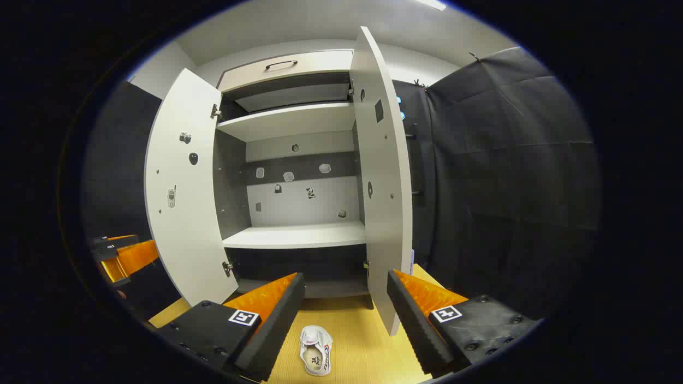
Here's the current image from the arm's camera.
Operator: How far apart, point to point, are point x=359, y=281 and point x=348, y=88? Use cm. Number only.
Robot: 82.9
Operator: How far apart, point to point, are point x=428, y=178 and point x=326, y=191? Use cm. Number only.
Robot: 67.1
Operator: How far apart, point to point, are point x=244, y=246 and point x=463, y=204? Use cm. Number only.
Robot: 106.9
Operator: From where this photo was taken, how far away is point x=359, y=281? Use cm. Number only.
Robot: 50.4
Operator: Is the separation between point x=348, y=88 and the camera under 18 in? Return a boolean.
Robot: False
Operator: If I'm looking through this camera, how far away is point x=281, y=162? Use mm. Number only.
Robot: 717
